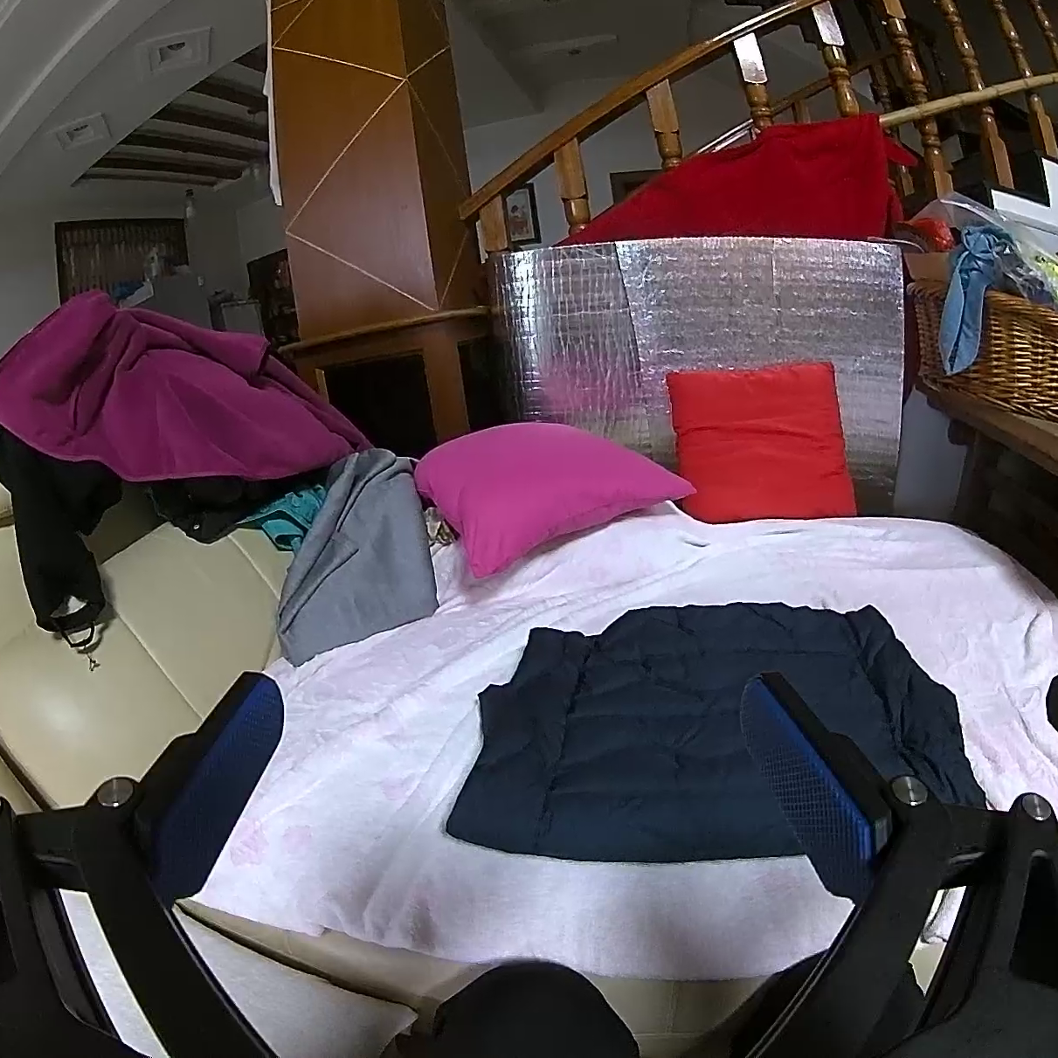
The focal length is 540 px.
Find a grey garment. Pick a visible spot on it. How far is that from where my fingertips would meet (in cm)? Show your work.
Where the fingertips would meet: pixel (506, 659), depth ≈ 13.1 cm
Grey garment: pixel (362, 552), depth ≈ 84.4 cm
Ahead = object depth − fingertip depth = 84.4 − 13.1 = 71.3 cm
Right of the fingertips ≈ -23.4 cm
Down from the fingertips ≈ 1.9 cm
Distance = √(ahead² + right² + down²) = √(71.3² + (-23.4)² + 1.9²) = 75.1 cm
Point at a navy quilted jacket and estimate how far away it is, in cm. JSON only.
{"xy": [694, 736], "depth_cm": 42.3}
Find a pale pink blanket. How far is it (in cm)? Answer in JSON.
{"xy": [370, 727], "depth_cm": 57.4}
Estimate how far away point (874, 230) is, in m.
0.856
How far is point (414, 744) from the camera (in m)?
0.542
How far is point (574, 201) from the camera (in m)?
1.122
